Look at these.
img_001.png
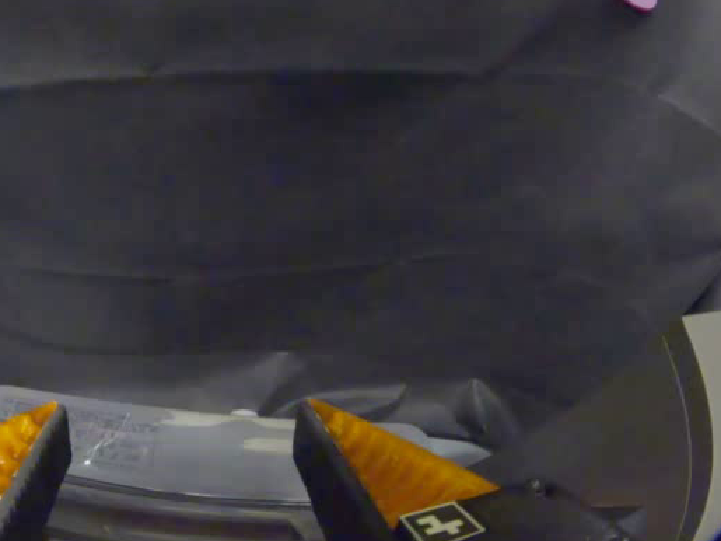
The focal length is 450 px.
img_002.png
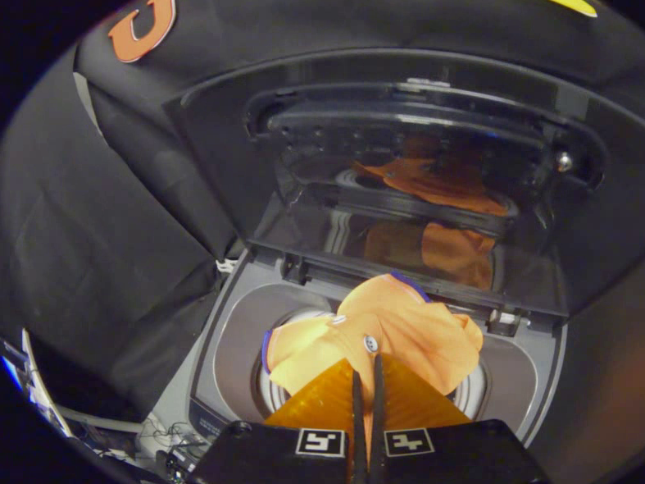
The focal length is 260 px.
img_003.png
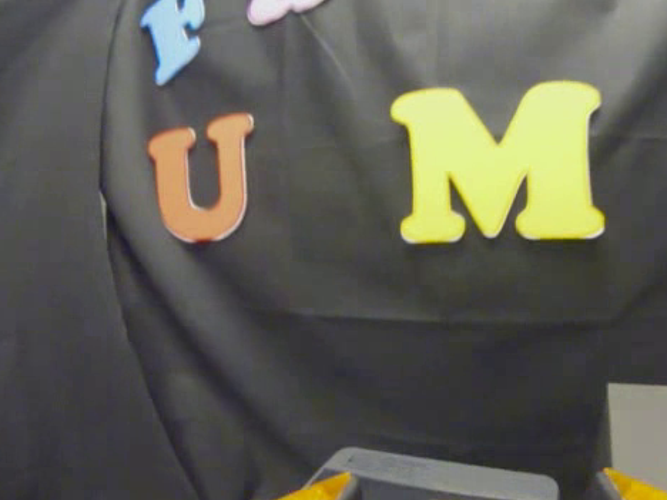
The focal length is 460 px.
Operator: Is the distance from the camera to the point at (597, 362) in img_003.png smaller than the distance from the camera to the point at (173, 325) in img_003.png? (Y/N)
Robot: Y
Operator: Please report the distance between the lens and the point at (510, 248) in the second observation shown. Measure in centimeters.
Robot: About 13.9 cm from the camera.
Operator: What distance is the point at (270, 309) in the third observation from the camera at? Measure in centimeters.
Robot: The depth is 58.3 cm.
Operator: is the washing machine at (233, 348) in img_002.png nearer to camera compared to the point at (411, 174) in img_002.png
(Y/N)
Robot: N
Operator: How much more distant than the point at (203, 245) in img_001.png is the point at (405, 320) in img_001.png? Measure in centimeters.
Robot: It's 14.5 cm deeper.
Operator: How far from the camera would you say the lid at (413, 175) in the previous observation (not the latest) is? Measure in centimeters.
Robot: About 13.2 cm.
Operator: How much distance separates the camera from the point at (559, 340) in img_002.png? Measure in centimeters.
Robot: That's 15.6 cm.
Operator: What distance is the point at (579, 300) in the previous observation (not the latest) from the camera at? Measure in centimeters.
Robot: 13.4 cm from the camera.
